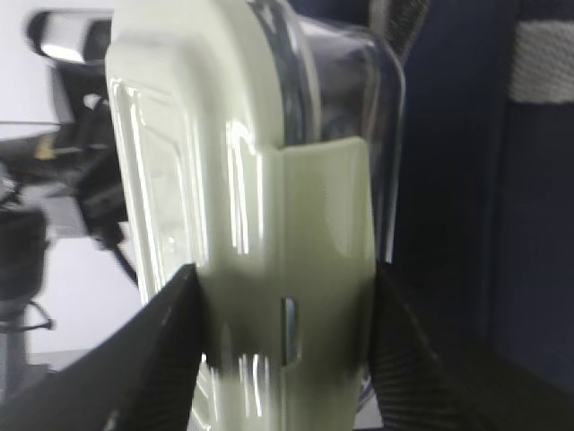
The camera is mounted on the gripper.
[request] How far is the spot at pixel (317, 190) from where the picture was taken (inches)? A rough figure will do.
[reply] approx. 3 inches
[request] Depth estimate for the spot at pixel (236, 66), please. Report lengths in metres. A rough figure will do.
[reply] approx. 0.09 metres
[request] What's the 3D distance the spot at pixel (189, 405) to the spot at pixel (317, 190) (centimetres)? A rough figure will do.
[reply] approx. 6 centimetres
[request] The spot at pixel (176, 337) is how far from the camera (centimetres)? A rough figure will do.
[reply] approx. 9 centimetres
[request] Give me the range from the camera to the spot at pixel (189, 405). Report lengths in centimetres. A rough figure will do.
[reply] approx. 10 centimetres
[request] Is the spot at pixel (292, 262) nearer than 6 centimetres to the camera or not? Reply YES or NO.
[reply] NO
